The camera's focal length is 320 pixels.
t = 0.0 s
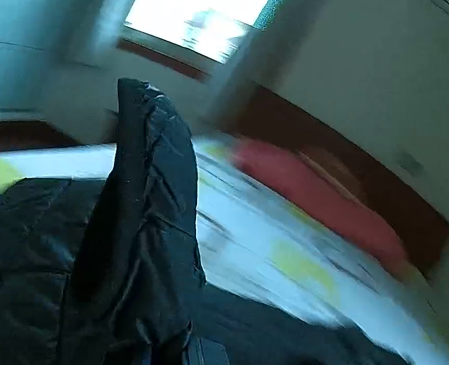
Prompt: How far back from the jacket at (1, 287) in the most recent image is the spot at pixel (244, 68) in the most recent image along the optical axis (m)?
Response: About 1.45 metres further away.

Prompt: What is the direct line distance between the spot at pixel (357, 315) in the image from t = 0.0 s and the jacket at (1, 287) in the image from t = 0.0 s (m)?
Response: I get 0.64 metres.

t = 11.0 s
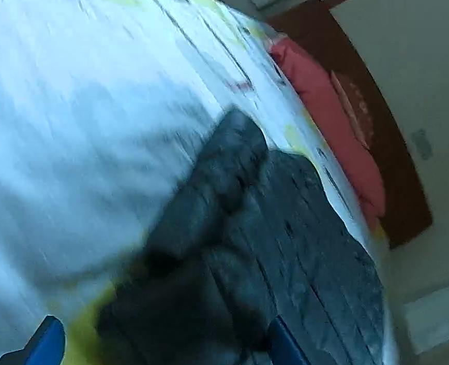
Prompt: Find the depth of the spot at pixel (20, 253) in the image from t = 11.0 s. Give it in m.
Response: Depth: 0.12 metres.

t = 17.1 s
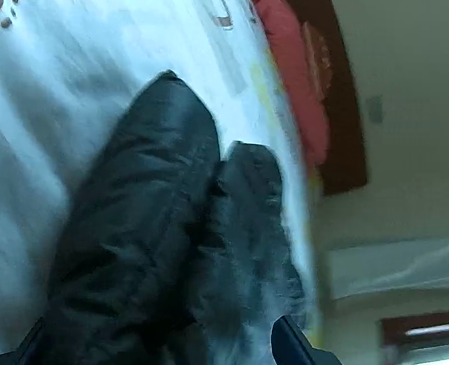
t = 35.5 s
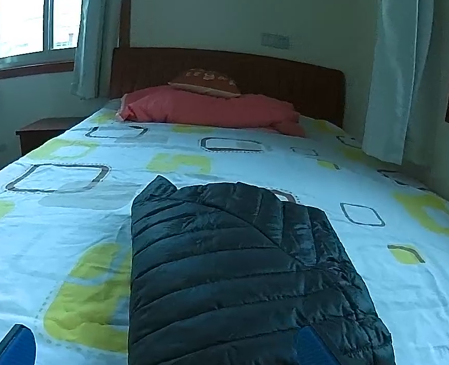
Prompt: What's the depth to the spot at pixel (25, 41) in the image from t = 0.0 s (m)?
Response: The depth is 1.56 metres.

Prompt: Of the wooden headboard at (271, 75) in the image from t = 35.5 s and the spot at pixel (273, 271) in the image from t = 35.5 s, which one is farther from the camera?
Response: The wooden headboard at (271, 75) in the image from t = 35.5 s is further.

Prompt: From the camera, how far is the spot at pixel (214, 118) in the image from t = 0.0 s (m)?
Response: Somewhere near 1.71 metres.

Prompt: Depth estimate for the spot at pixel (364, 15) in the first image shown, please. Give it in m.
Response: It's roughly 1.57 metres from the lens.

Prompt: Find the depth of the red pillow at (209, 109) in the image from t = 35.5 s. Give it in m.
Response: Depth: 1.47 metres.

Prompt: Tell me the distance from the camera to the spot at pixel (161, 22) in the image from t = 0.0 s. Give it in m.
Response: Its depth is about 1.93 metres.

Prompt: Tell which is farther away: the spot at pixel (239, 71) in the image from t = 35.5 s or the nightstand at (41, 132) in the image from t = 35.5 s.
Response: Probably the spot at pixel (239, 71) in the image from t = 35.5 s.

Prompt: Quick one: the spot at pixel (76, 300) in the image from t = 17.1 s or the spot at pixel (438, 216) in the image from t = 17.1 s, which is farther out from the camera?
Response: The spot at pixel (438, 216) in the image from t = 17.1 s, by depth.

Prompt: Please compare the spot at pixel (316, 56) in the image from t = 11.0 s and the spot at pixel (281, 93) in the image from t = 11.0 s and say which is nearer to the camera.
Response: It's the spot at pixel (281, 93) in the image from t = 11.0 s.

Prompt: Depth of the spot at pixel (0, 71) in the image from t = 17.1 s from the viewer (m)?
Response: About 0.11 metres from the camera.

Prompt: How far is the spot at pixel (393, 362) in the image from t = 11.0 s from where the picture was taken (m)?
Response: Estimated at 0.81 metres.

